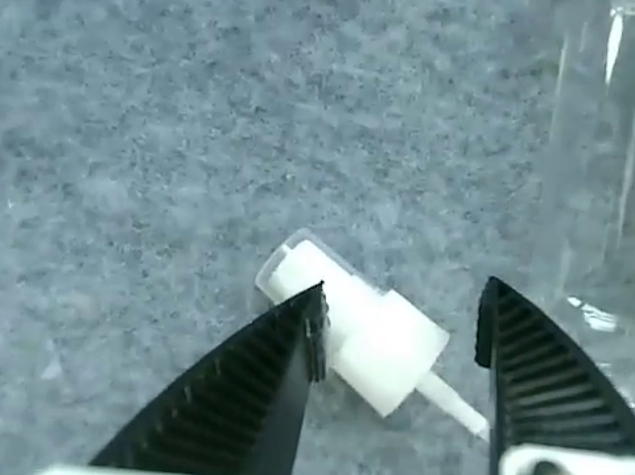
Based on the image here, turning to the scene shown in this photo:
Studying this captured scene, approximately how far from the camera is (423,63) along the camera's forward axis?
140mm

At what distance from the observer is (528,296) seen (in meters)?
0.149

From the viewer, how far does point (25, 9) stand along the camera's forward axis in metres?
0.133

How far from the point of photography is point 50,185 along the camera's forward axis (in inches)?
5.43

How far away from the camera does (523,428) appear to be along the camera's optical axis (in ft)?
0.294

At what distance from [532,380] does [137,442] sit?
0.063 meters

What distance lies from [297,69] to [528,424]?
91mm

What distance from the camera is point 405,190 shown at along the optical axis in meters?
0.144

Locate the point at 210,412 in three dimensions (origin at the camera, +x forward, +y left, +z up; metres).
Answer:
(0.095, 0.017, -0.027)

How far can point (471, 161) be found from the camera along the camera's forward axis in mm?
144

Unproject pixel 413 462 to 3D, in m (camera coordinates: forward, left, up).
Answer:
(0.153, -0.025, -0.057)

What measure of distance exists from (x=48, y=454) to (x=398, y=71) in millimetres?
122

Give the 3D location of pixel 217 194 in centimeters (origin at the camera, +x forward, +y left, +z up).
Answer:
(14.1, 2.4, 1.0)

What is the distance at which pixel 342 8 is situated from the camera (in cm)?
13.7

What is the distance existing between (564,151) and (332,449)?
9.4 cm

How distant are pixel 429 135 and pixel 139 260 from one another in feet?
0.246

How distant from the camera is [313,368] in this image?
0.122 metres
